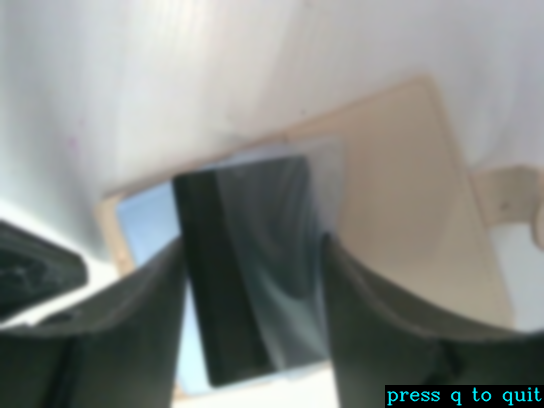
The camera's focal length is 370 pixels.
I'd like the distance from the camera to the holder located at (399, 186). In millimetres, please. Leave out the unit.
144
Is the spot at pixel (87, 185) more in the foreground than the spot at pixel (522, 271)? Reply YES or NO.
NO
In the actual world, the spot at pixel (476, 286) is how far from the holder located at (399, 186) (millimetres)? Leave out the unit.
48
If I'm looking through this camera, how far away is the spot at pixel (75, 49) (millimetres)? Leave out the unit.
170
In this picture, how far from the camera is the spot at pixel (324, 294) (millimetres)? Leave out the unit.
138
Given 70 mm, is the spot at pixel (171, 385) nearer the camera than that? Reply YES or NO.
NO
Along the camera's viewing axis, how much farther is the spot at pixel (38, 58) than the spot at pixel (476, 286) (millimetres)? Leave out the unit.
33
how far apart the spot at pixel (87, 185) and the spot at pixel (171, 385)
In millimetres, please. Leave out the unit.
113
